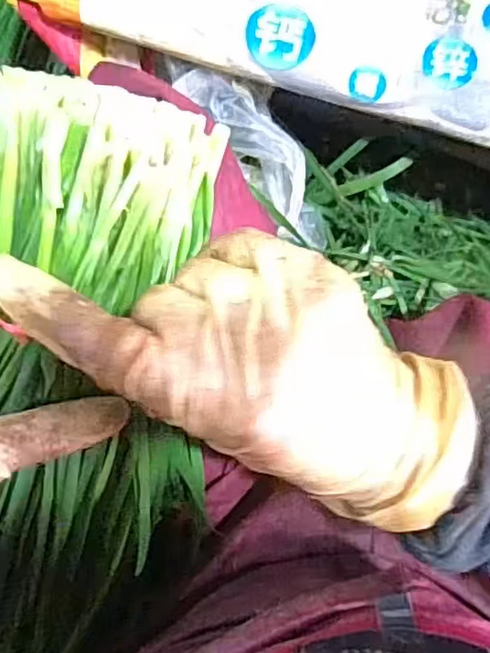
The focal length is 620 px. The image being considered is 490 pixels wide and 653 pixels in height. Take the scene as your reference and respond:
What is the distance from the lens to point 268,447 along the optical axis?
0.649 feet

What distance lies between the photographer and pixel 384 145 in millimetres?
601

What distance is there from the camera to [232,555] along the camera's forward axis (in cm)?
34.3

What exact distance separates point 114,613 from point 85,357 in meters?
0.220

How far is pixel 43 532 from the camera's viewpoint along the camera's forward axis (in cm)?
30.8

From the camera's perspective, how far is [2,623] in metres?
0.336

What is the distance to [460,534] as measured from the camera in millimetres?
230

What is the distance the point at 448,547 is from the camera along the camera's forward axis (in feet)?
0.769

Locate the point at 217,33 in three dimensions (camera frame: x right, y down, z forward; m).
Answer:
(-0.021, -0.233, 0.481)

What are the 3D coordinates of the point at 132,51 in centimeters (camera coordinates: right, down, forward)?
(-9.8, -24.3, 54.0)

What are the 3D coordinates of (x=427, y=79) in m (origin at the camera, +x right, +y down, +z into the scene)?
(0.143, -0.194, 0.465)

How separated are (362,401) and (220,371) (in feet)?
0.203

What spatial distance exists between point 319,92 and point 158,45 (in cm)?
13.6

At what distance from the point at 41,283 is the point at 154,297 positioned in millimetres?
36

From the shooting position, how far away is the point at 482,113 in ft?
1.510

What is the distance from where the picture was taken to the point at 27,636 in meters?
0.330
